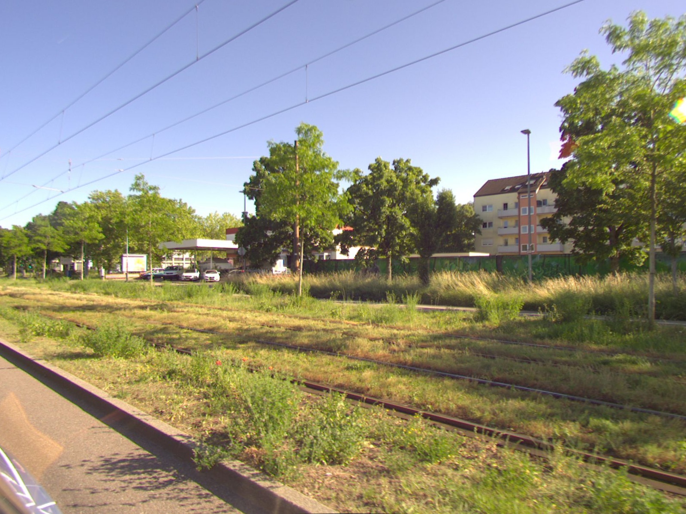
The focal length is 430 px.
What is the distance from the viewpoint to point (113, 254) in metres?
68.1

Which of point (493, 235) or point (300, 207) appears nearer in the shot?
point (300, 207)

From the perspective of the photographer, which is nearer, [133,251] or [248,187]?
[248,187]

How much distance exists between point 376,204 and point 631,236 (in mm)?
15999

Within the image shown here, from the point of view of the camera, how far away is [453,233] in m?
21.2

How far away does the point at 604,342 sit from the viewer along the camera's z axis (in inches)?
309

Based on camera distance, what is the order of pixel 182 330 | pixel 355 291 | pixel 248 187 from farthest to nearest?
1. pixel 248 187
2. pixel 355 291
3. pixel 182 330

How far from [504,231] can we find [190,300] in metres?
59.4

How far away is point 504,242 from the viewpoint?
68.0 meters

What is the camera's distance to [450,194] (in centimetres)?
2120

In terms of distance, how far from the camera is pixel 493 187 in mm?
74075

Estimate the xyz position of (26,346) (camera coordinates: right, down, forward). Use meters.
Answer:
(-5.81, 1.60, 7.99)

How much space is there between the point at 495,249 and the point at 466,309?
54.6m

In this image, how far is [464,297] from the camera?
1830 cm

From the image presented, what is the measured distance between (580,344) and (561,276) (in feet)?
66.7

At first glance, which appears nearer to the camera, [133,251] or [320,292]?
[320,292]

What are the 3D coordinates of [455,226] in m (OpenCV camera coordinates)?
(5.65, -1.49, 21.20)

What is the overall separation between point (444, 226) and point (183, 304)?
41.1 ft

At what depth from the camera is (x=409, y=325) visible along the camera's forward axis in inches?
437

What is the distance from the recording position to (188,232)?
3067 inches

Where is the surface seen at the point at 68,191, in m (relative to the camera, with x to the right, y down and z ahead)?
(-15.31, -3.57, 24.21)

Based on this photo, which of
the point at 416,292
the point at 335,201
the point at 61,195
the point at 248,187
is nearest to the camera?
the point at 335,201

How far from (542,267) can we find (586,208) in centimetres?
542
